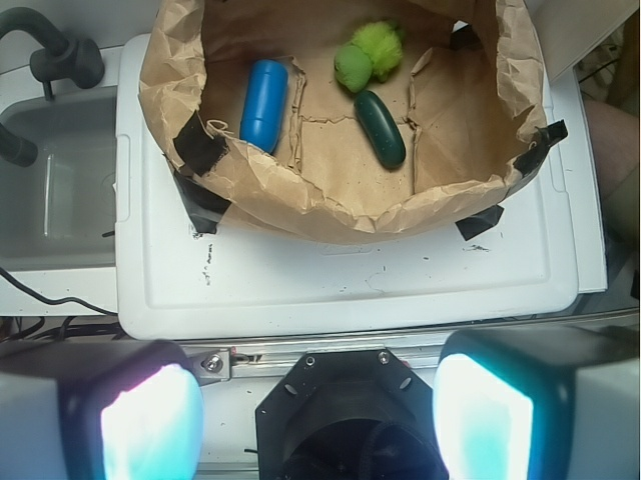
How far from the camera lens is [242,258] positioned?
0.287m

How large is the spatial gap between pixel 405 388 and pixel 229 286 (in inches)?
6.40

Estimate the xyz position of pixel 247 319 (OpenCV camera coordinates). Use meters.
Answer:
(-0.049, 0.064, 0.282)

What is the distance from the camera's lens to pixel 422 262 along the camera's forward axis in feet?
0.927

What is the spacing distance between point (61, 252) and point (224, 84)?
219mm

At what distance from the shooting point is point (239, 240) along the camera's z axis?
0.946 ft

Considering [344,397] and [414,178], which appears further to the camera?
[414,178]

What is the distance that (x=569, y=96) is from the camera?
0.290 meters

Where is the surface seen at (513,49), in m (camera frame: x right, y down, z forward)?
(0.130, -0.122, 0.191)

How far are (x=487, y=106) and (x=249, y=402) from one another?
0.325 m

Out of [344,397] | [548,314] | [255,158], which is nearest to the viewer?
[255,158]

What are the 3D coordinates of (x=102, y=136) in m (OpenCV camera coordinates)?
(-0.193, -0.104, 0.305)

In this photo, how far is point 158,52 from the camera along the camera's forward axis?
19.3 centimetres

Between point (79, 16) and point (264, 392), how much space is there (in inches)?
14.72

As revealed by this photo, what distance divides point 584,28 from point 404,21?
14.7cm

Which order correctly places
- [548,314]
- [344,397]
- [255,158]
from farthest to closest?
[548,314], [344,397], [255,158]

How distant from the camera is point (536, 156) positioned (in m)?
0.171

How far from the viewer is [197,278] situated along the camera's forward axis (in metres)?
0.287

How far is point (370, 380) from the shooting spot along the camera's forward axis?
9.61 inches

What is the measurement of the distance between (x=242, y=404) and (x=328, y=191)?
7.77 inches

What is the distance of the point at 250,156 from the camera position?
0.174 metres

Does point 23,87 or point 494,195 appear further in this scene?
point 23,87
